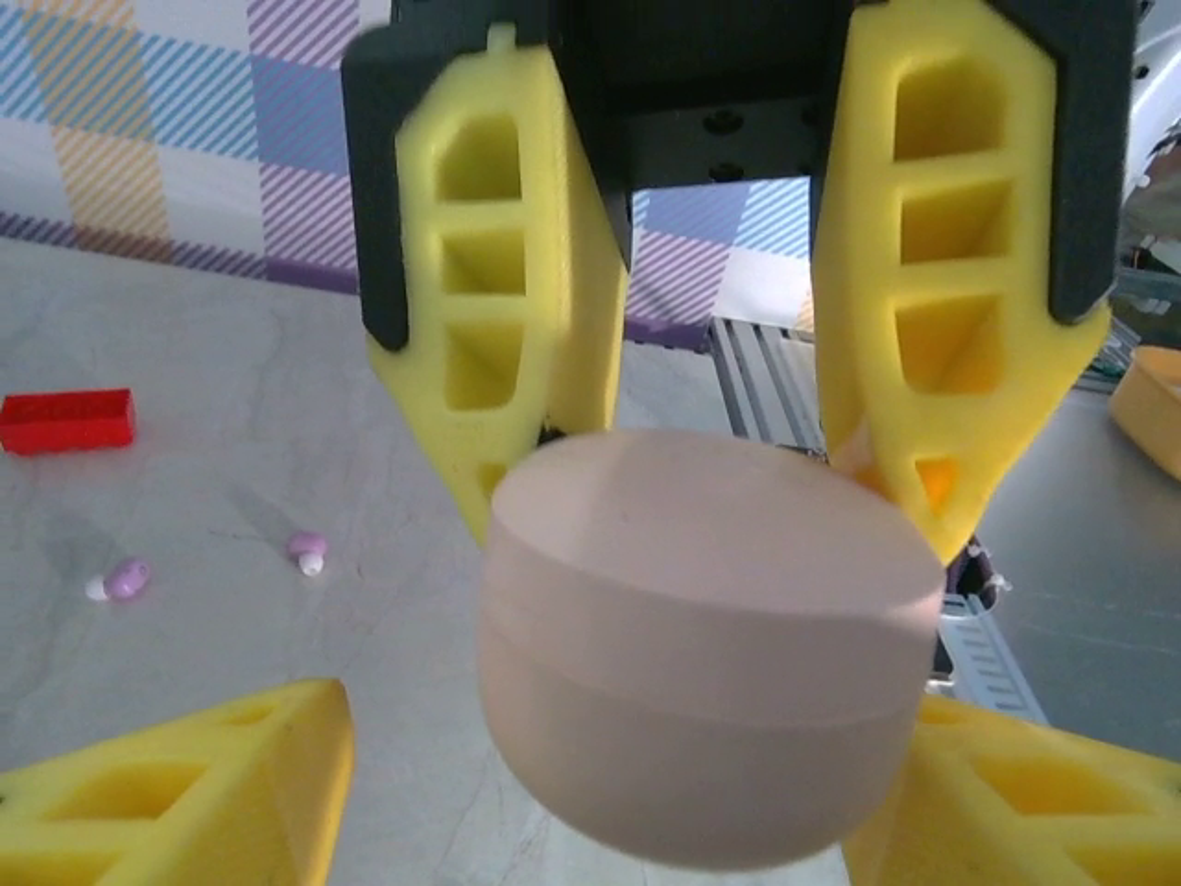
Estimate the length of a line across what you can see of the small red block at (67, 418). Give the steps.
Actual span ≈ 3.6 cm
Edges: (66, 392), (69, 451)
Span in pixels = √((69 − 66)² + (451 − 392)²) = 59 px
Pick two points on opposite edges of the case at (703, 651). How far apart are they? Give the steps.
Actual span ≈ 3.6 cm
Edges: (481, 615), (923, 688)
Span in pixels = √((923 − 481)² + (688 − 615)²) = 448 px
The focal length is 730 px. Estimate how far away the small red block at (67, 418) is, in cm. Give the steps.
Depth = focal length × actual span / span in pixels = 730 × 3.6 / 59 = 44.5 cm
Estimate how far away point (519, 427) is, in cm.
8.6
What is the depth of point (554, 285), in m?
0.084
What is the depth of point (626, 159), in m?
0.127
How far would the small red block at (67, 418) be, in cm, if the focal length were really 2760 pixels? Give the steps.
Depth = focal length × actual span / span in pixels = 2760 × 3.6 / 59 = 168.4 cm
